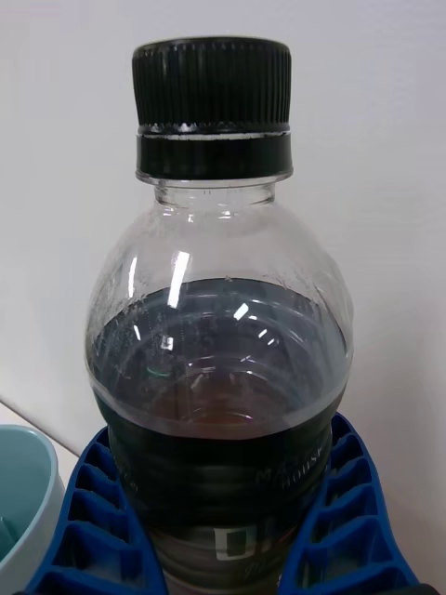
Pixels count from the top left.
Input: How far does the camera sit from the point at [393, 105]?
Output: Roughly 200 mm
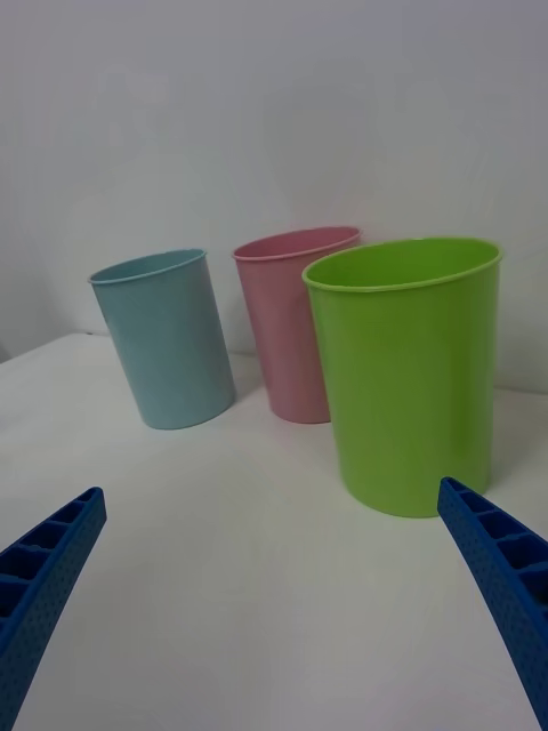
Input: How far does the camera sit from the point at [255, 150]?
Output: Roughly 623 mm
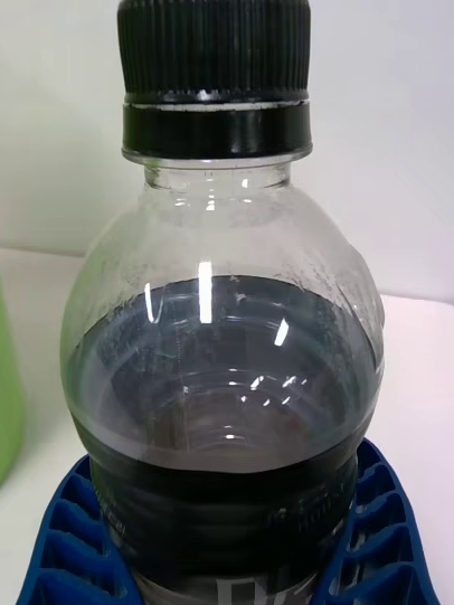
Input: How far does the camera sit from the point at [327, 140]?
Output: Roughly 314 mm
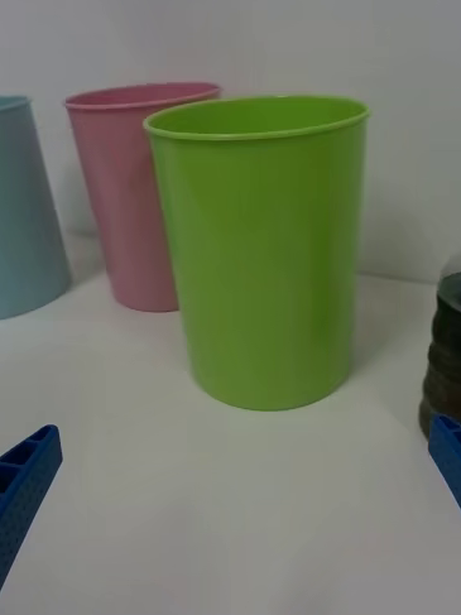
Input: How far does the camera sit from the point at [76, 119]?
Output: Roughly 462 mm
